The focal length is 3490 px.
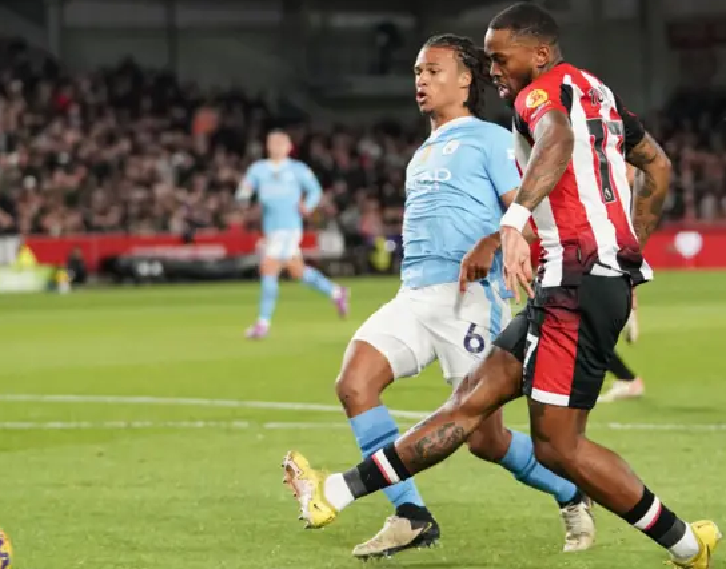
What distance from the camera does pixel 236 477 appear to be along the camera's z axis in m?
19.6

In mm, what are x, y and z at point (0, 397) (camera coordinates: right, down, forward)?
(-3030, 943, 29209)

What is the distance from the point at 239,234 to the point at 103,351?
40242 millimetres

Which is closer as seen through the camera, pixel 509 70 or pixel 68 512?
pixel 509 70

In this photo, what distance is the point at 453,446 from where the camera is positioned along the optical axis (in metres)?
13.7

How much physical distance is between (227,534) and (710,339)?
24.2 metres

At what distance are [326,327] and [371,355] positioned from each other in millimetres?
30957

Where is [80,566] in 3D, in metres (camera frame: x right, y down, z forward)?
(-1.15, 1.15, 14.28)

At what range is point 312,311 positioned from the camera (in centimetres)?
5459

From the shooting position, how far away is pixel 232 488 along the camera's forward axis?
61.8 feet

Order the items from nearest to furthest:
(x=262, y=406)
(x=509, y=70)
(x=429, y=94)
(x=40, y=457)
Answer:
(x=509, y=70) → (x=429, y=94) → (x=40, y=457) → (x=262, y=406)

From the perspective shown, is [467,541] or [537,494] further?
[537,494]

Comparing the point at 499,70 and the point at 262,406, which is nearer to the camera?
the point at 499,70

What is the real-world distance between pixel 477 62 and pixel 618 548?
231 centimetres

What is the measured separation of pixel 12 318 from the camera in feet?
176

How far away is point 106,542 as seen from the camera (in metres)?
15.4

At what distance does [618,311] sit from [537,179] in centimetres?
80

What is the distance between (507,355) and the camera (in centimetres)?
1367

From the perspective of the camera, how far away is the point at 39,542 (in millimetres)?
15484

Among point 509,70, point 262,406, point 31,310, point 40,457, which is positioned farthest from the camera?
point 31,310

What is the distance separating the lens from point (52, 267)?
73.3 meters

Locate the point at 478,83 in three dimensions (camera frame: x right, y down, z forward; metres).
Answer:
(0.52, -0.91, 15.76)

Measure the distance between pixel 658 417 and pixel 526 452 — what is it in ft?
32.8
